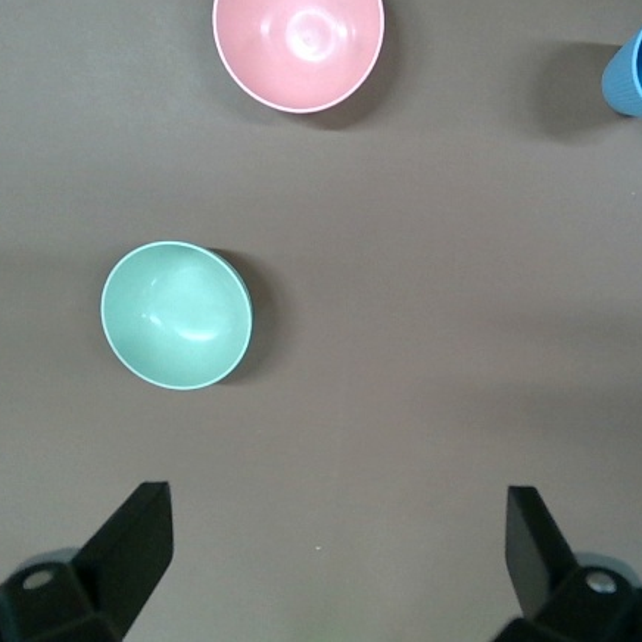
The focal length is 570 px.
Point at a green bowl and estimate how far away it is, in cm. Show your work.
Location: (174, 302)
Edge pixels: (102, 315), (251, 315)
Size in pixels = 251 - 102 = 149 px
True size ≈ 13.0 cm
Depth = focal length · true size / size in pixels = 570 · 13.0 / 149 = 49.7 cm
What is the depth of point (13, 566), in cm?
62.0
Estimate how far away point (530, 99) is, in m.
0.498
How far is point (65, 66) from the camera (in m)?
0.512
